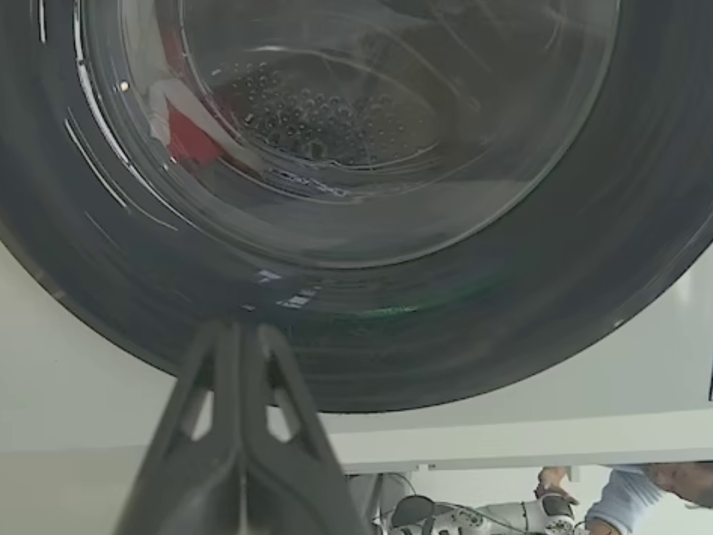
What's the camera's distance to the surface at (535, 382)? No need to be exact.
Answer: That's 21 inches.
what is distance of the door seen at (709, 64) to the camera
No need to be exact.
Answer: Roughly 15 inches.
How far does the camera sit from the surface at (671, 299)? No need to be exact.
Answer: Close to 20 inches.
